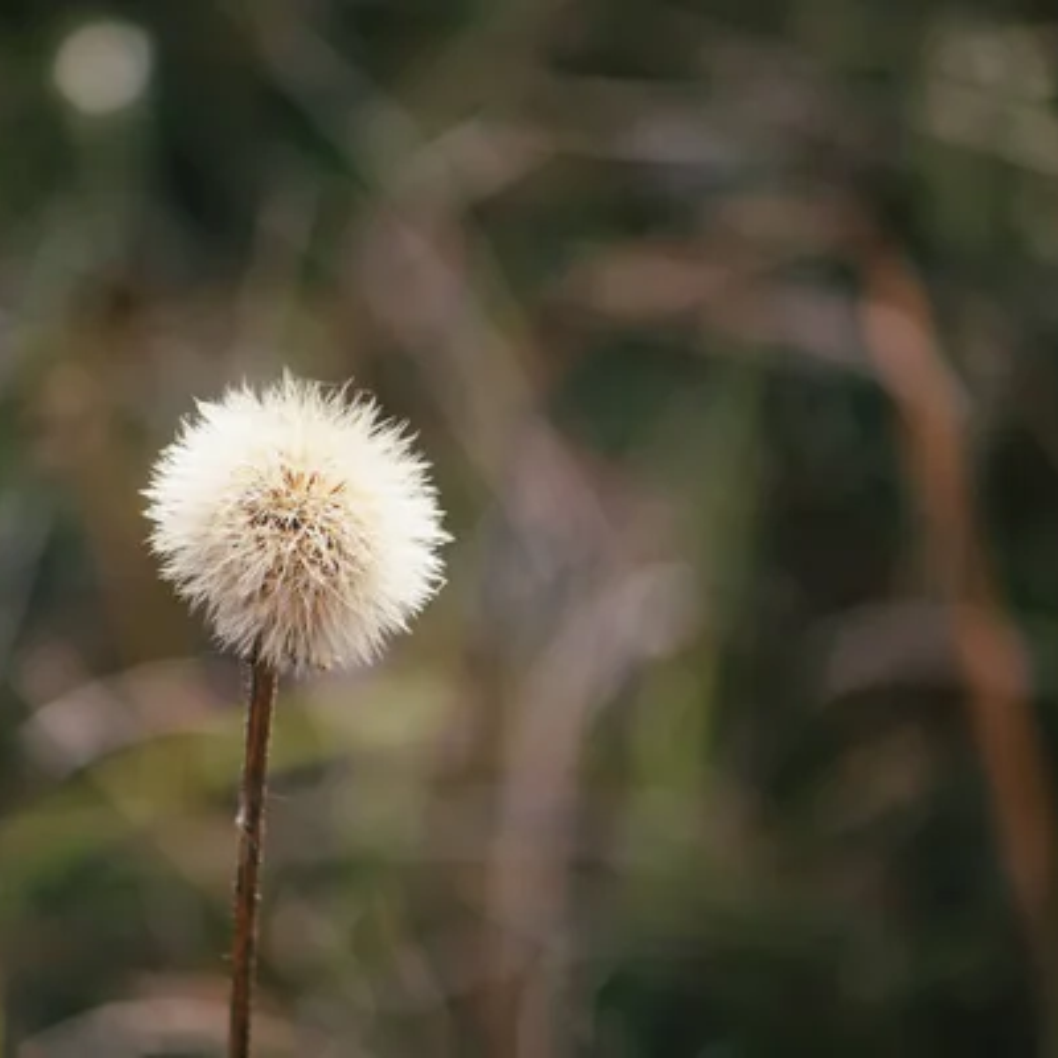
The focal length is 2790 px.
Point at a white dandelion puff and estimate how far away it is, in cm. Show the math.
Position in the image: (297, 525)
Endpoints: (183, 424), (408, 620)
Size in pixels = √((408 - 183)² + (620 - 424)²) = 298 px
Physical size ≈ 3.5 cm
Depth = focal length · physical size / size in pixels = 2790 · 3.5 / 298 = 32.8 cm
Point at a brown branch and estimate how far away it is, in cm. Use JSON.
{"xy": [974, 630], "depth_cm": 50.5}
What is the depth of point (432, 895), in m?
0.50
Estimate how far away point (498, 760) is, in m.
0.51
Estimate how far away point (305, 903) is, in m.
0.48
